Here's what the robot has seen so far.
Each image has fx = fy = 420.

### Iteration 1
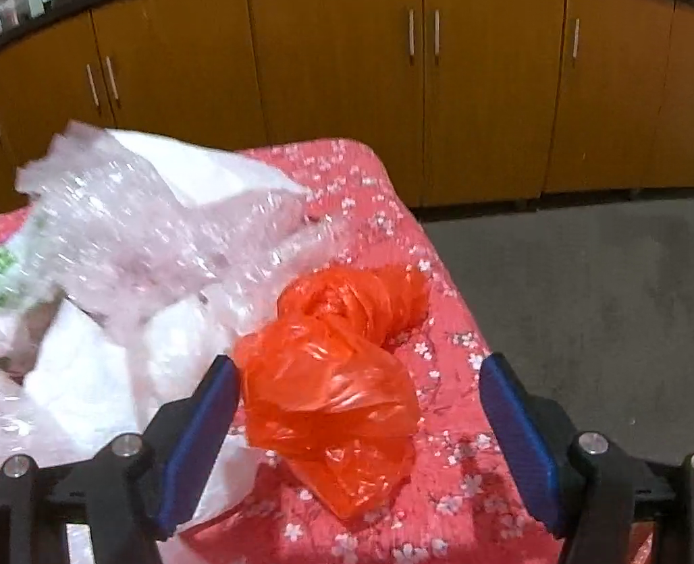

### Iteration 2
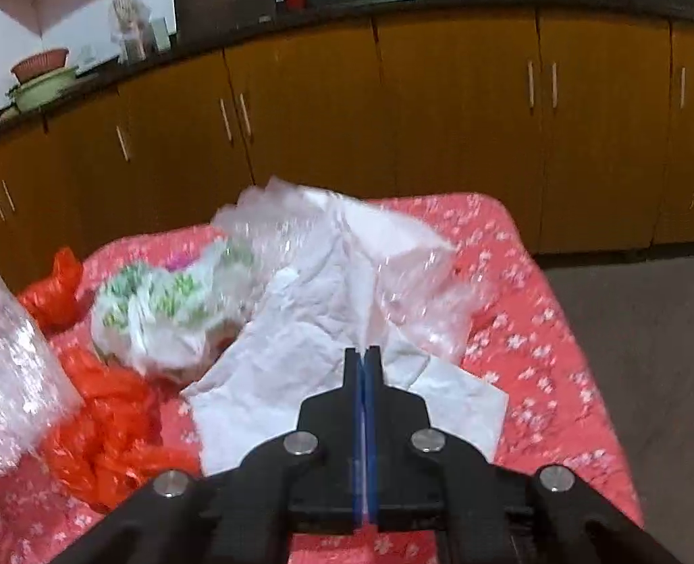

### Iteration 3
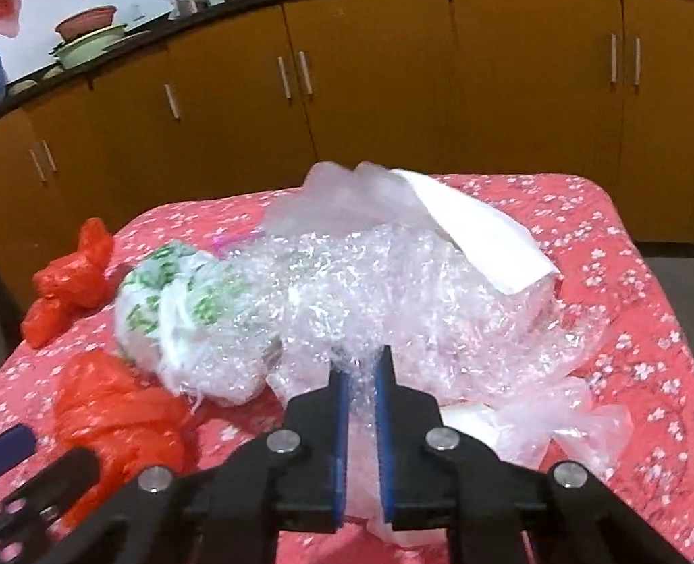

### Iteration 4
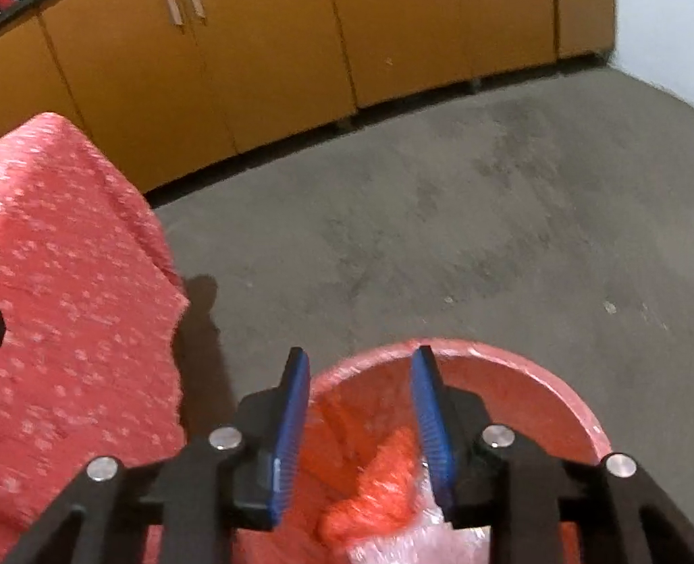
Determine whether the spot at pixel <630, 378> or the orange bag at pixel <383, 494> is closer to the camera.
The orange bag at pixel <383, 494>

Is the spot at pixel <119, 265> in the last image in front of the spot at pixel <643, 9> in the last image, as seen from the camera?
Yes

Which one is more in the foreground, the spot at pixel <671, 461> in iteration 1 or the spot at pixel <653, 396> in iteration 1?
The spot at pixel <671, 461> in iteration 1

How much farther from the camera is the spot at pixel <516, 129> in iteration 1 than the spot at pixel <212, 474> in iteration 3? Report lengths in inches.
35.6 inches

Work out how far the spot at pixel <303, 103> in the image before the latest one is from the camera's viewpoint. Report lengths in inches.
37.2 inches

